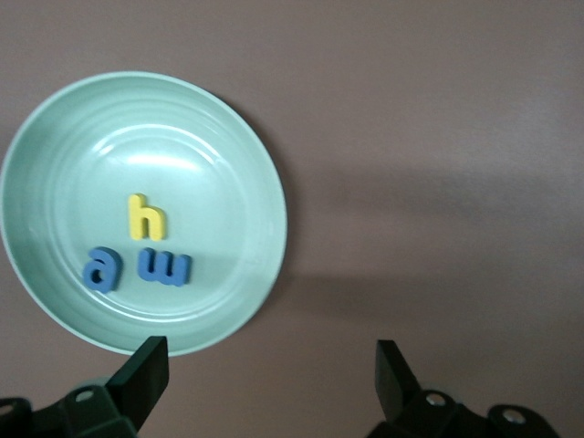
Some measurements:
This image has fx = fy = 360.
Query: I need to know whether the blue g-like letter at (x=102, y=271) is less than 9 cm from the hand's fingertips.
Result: no
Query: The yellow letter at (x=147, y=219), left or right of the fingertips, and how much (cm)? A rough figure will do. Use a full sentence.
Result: Taken left-right from the claw, the yellow letter at (x=147, y=219) is located 10 cm left.
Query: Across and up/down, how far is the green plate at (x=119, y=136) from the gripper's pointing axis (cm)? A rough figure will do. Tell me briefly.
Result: The gripper should go 12 cm left and 12 cm up.
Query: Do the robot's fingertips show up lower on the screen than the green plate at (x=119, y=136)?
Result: Yes.
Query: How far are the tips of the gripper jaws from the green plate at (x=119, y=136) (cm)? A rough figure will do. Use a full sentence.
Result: The distance separating the green plate from the fingertips is 19 cm.
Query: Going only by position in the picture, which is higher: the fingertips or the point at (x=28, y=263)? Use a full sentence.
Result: In the picture, the point at (x=28, y=263) appears higher than the fingertips.
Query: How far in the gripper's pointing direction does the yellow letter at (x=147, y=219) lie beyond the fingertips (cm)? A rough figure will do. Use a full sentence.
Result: The approach-axis offset between the TCP and the yellow letter at (x=147, y=219) is 10 cm.
